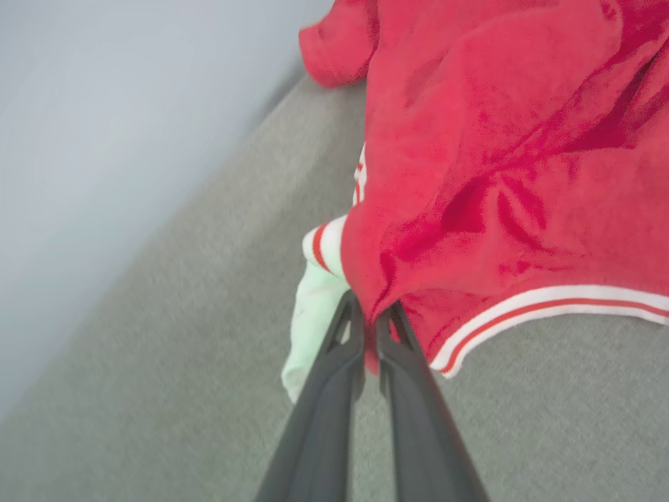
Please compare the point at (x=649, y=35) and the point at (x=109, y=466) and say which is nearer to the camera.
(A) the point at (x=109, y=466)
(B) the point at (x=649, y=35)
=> (B) the point at (x=649, y=35)
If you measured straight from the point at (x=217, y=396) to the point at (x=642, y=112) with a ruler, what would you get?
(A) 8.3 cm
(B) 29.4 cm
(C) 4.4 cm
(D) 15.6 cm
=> (B) 29.4 cm
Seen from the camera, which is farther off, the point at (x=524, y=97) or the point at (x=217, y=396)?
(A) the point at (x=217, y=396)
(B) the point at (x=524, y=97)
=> (A) the point at (x=217, y=396)
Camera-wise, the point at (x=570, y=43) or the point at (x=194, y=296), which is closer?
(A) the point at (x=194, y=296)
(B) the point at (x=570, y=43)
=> (B) the point at (x=570, y=43)
